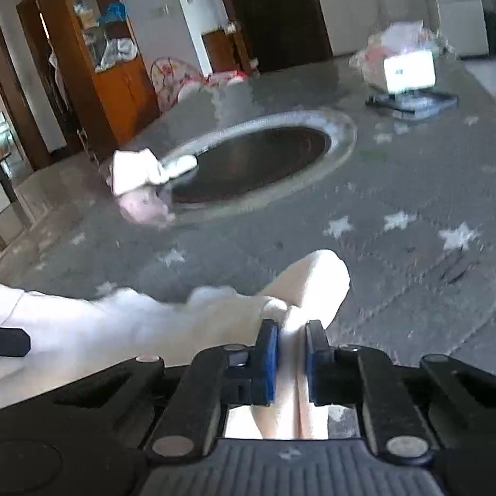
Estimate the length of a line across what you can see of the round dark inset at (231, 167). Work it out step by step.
Real span ≈ 20.6 cm
Endpoints: (172, 191), (324, 132)
Apparent span = √((324 - 172)² + (191 - 132)²) = 163 px
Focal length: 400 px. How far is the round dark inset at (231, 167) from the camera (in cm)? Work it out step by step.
Distance = focal length · real span / apparent span = 400 · 20.6 / 163 = 50.6 cm
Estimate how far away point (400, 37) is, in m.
0.570
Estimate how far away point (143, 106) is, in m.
3.518
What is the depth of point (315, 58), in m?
4.174
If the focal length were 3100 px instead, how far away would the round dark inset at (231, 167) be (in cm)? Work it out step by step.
Distance = focal length · real span / apparent span = 3100 · 20.6 / 163 = 391.8 cm
